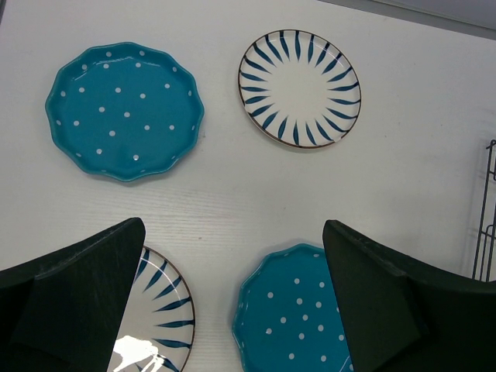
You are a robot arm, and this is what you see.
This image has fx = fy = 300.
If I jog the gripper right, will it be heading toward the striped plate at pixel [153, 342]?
No.

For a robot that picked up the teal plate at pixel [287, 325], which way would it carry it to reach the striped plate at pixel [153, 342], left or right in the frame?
Left.

